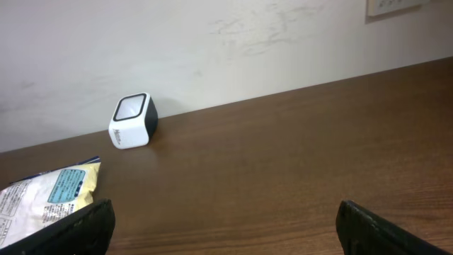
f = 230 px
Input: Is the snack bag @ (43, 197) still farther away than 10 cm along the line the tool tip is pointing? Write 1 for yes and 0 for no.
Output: 1
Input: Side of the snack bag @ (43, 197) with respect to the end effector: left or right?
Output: Left
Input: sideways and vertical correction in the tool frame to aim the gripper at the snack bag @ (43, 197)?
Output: Left 26.1 cm, down 15.8 cm
